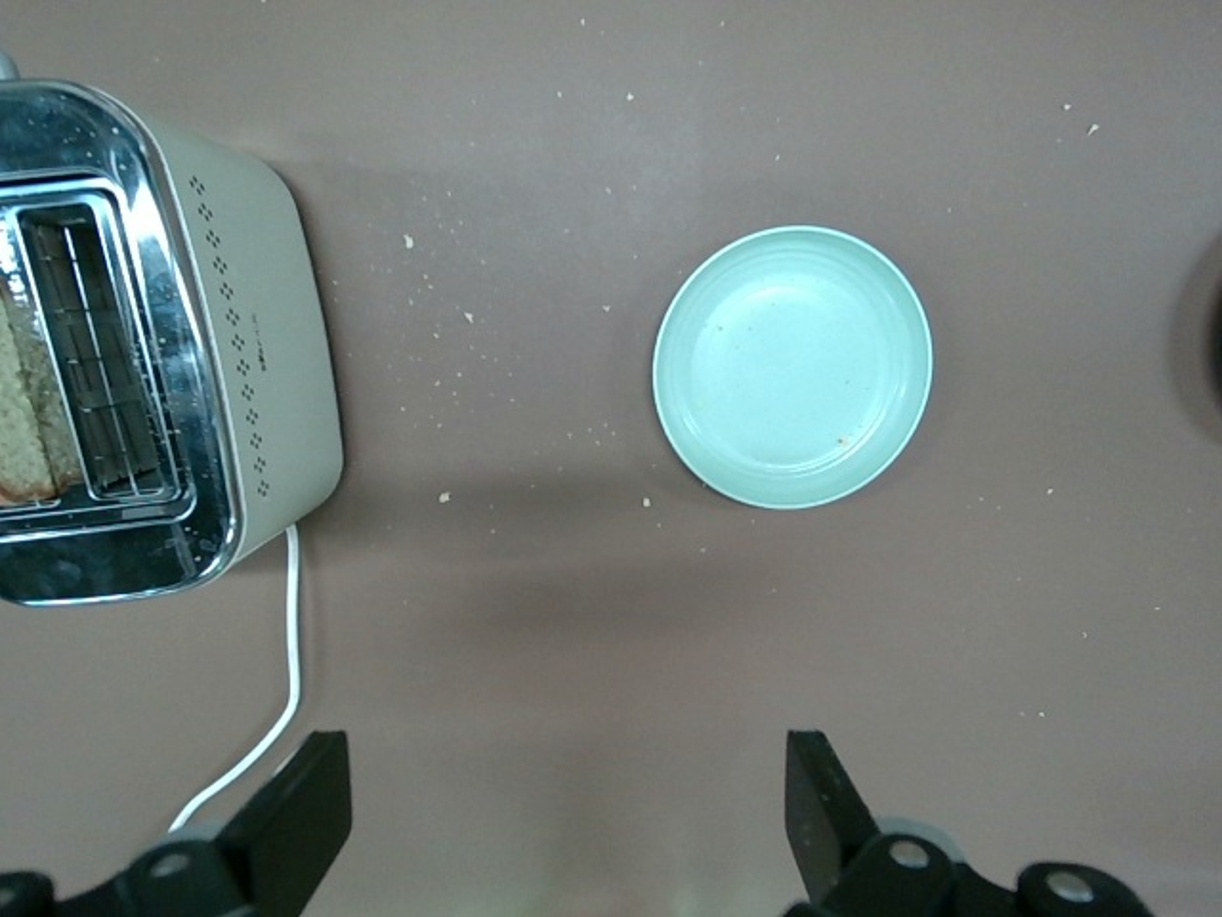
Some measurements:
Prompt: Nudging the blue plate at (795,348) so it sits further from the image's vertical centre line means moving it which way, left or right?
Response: right

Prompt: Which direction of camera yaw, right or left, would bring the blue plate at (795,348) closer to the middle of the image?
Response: right

